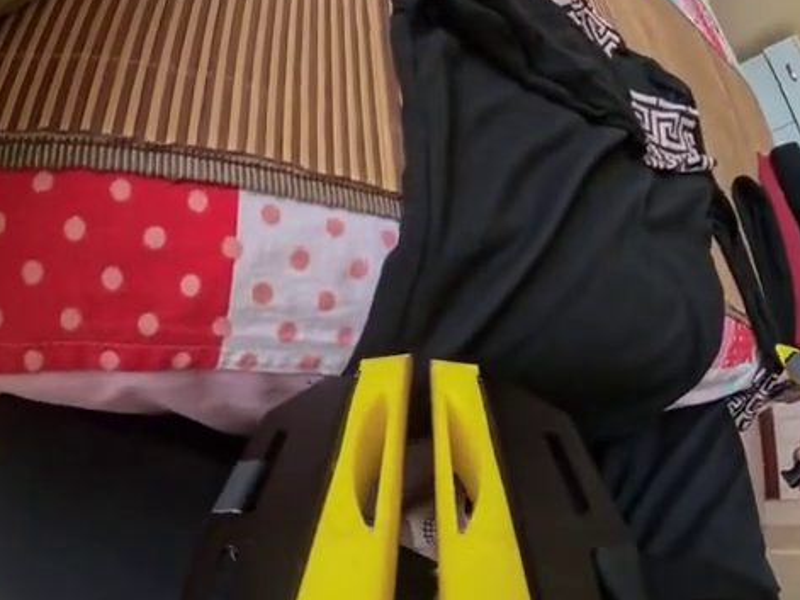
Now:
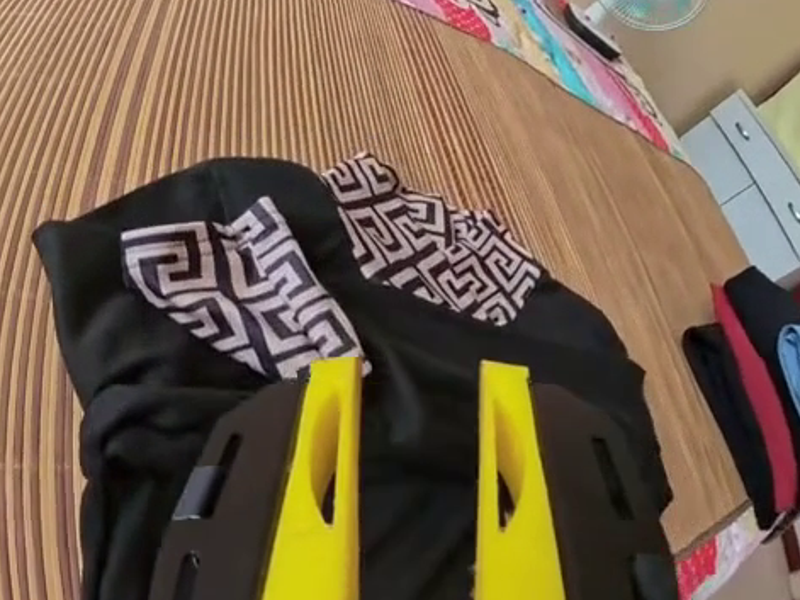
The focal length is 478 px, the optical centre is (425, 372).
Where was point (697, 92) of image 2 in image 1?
[755, 27]
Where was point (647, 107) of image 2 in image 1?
[712, 22]
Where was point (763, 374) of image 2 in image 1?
[795, 228]
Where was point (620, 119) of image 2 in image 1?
[690, 19]
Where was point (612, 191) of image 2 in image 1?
[684, 62]
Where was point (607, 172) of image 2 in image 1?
[681, 48]
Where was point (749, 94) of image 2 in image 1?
out of view
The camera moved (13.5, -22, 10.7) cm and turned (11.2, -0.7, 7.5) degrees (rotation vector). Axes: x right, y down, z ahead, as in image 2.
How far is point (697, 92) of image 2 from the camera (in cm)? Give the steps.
In image 1: (755, 27)
Lens distortion: too large to triangulate
Estimated depth ~ 195.2 cm
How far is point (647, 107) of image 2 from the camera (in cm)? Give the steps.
In image 1: (712, 22)
Lens distortion: too large to triangulate
Estimated depth ~ 130.1 cm
